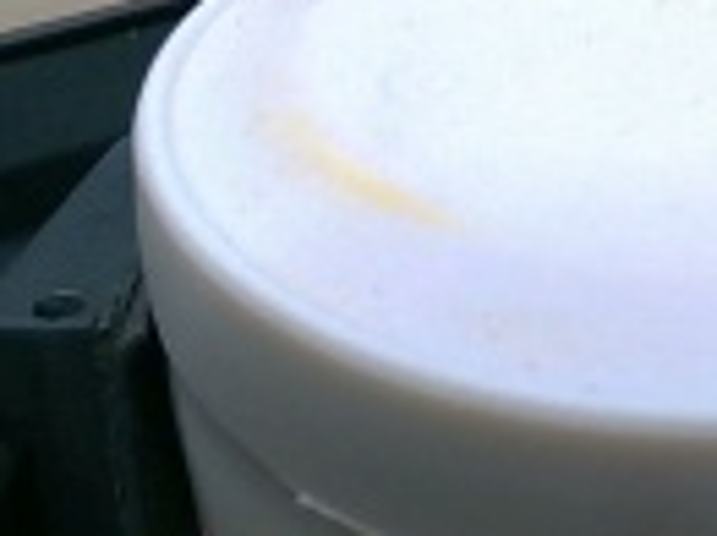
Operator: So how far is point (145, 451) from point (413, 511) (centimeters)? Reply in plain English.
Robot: Best guess: 2.6 centimetres.
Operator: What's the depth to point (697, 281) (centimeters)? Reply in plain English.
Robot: I'd say 6.0 centimetres.
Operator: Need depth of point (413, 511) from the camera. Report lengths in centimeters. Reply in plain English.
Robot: Roughly 6.0 centimetres.
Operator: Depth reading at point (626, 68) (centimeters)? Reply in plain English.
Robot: It's 7.5 centimetres away.
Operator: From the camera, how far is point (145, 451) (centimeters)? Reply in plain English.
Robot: About 8.1 centimetres.
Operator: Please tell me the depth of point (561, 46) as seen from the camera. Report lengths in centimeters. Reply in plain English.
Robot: 7.8 centimetres.
